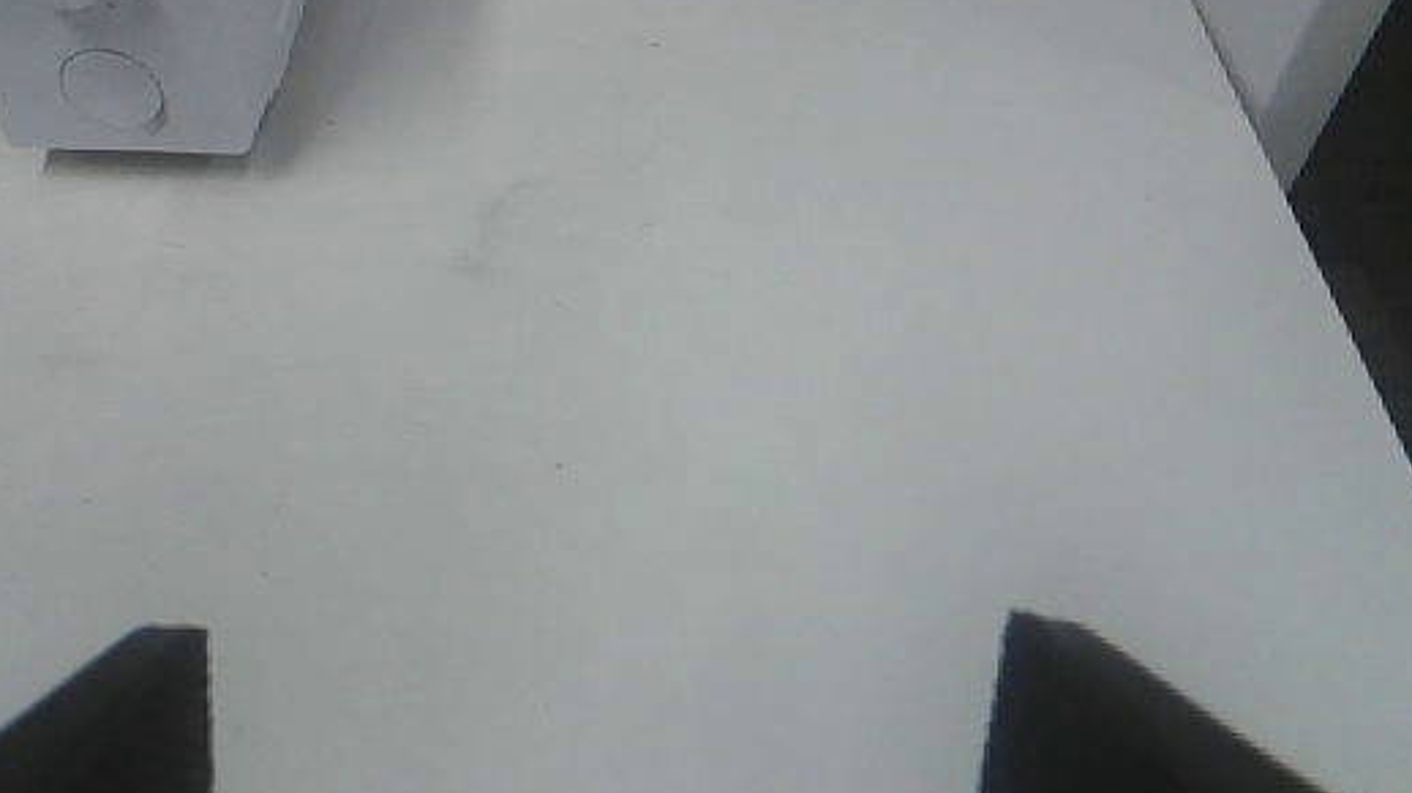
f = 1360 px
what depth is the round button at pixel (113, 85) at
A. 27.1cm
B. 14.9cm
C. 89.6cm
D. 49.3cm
D.
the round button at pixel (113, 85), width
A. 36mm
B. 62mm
A.
